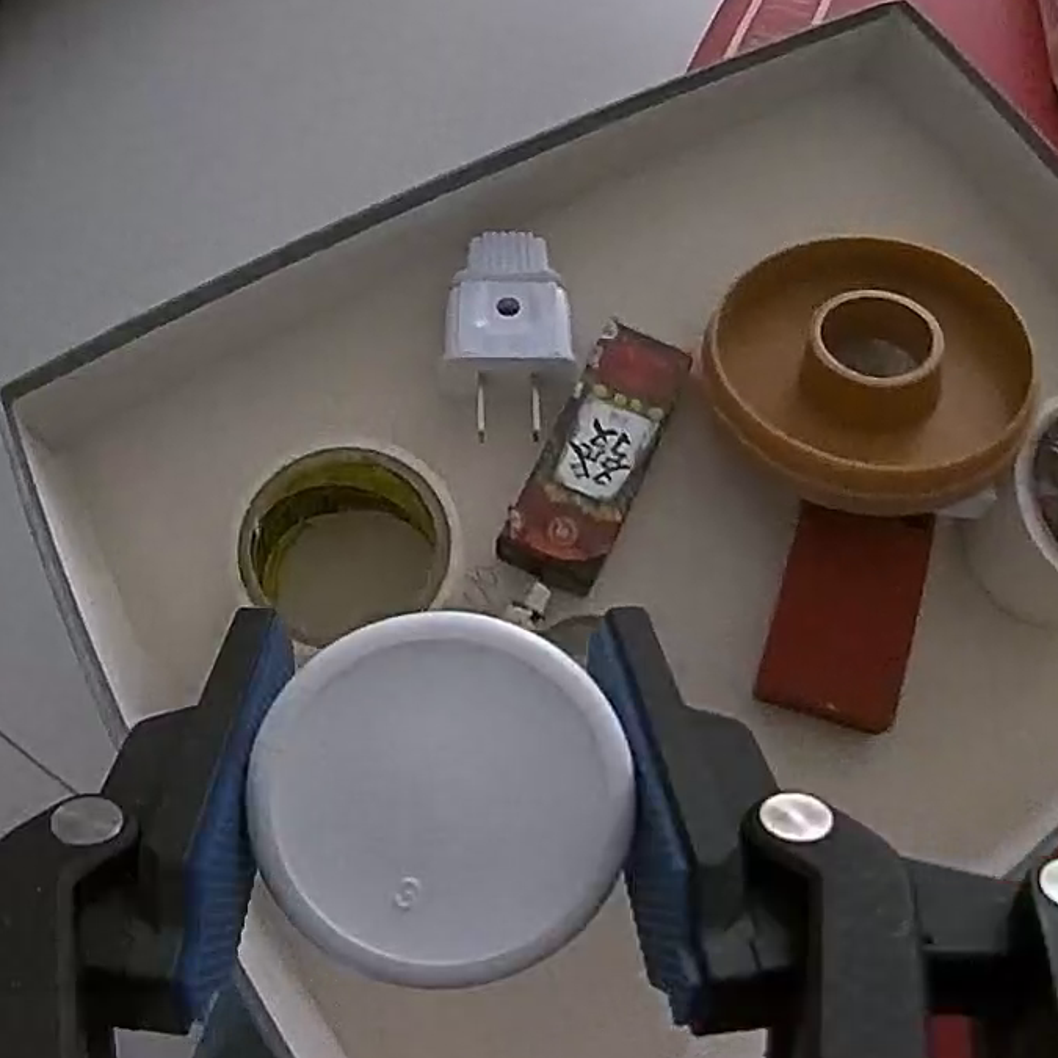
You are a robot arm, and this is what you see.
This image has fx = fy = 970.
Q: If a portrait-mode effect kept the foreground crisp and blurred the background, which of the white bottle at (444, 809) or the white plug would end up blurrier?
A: the white plug
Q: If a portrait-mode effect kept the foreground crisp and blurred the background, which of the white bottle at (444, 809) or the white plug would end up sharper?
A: the white bottle
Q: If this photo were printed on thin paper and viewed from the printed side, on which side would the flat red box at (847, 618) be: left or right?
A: right
